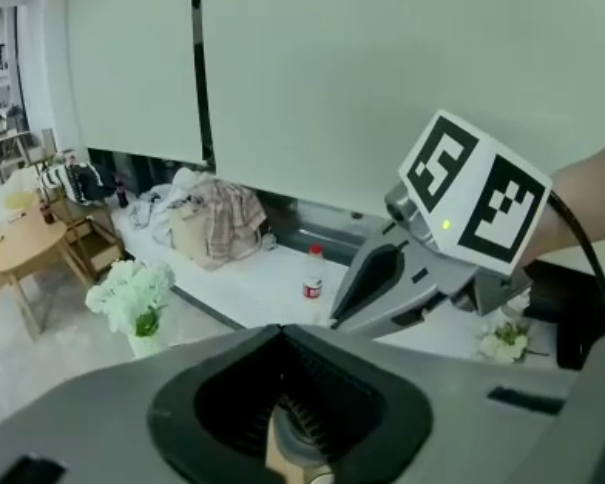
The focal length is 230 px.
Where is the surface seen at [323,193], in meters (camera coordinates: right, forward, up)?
(0.070, 0.753, 0.158)

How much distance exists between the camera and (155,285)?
1.084ft

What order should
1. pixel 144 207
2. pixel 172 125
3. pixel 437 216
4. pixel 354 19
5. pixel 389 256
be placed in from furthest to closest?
pixel 144 207 → pixel 172 125 → pixel 354 19 → pixel 389 256 → pixel 437 216

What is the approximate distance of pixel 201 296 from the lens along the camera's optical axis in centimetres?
105.7

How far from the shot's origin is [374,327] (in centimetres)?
18.2

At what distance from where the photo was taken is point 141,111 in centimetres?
90.4

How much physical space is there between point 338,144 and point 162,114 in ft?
2.716

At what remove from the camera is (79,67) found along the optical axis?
3.201ft

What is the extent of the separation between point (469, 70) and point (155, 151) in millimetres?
1310

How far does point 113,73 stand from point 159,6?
0.565 meters

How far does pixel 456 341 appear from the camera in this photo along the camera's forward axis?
0.659 m

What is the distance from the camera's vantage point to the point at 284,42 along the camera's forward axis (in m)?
0.544

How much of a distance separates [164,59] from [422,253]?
1.157 meters

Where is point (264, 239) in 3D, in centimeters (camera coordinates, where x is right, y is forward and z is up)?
(-16.3, 100.0, 0.9)

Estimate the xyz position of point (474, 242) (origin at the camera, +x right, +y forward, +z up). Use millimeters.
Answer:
(95, 116, -3)

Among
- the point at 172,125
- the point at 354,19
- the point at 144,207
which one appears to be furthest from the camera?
the point at 144,207

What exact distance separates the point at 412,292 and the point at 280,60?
733 mm

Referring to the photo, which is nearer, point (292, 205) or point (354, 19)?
point (354, 19)

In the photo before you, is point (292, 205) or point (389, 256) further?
point (292, 205)

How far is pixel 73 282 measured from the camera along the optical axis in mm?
1140

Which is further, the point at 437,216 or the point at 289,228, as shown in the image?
the point at 289,228

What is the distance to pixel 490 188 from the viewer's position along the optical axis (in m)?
0.105

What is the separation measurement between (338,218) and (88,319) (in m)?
1.447
